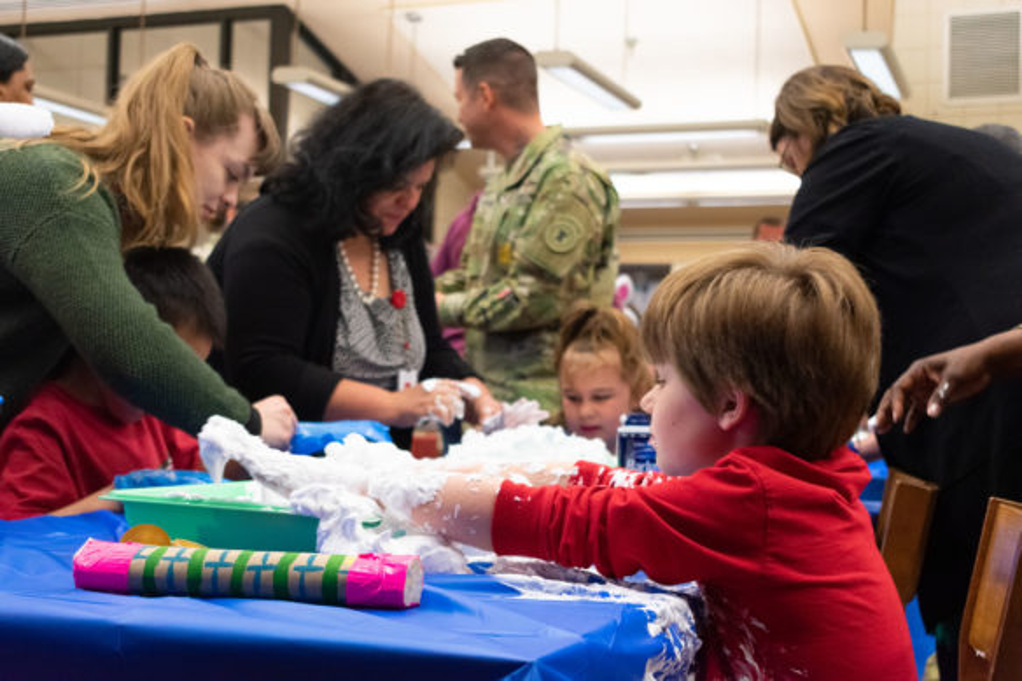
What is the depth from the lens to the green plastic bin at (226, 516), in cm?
107.8
